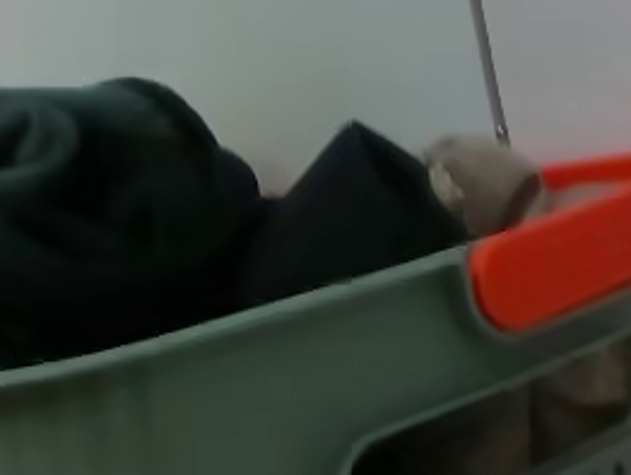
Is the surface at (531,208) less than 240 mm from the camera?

no

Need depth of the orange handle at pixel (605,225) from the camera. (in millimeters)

about 411 mm

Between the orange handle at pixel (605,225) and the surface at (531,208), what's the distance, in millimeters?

about 82 mm

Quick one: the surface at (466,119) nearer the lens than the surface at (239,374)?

no

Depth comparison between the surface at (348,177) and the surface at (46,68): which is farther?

the surface at (46,68)

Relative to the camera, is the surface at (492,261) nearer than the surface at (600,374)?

yes

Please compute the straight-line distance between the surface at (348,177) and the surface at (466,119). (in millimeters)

about 101 mm

